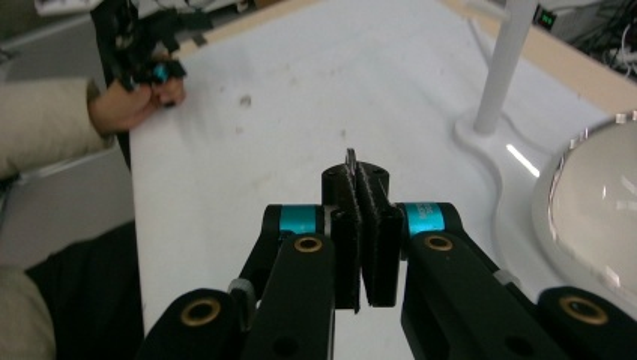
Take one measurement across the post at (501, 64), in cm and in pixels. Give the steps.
Physical size ≈ 2.0 cm
Edge pixels: (491, 62), (514, 68)
Apparent size = √((514 - 491)² + (68 - 62)²) = 24 px
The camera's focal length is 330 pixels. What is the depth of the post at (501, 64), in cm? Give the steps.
Depth = focal length × physical size / apparent size = 330 × 2.0 / 24 = 27.5 cm
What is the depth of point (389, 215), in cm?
8.0
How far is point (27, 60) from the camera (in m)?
2.188
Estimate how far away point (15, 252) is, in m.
1.289
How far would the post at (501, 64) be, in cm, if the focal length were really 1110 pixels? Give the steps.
Depth = focal length × physical size / apparent size = 1110 × 2.0 / 24 = 92.5 cm
